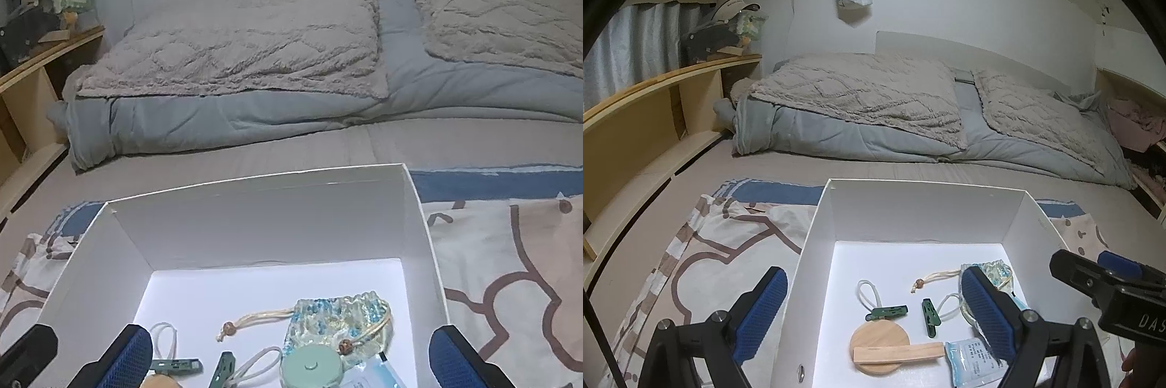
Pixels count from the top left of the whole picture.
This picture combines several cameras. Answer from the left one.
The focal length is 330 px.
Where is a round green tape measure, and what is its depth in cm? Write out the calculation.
Location: (312, 372)
Opposite edges: (280, 380), (344, 361)
Size in pixels = sqrt((344 - 280)**2 + (380 - 361)**2) = 67 px
True size ~ 5.3 cm
Distance from the camera = focal length * true size / size in pixels = 330 * 5.3 / 67 = 26.1 cm
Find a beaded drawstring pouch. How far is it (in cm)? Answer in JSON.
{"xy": [338, 320], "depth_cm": 28.3}
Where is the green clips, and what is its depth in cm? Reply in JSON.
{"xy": [221, 376], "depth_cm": 25.9}
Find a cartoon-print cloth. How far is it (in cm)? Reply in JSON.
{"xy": [555, 271], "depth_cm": 26.8}
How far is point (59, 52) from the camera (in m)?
0.684
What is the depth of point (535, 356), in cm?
21.8
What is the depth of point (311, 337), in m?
0.279
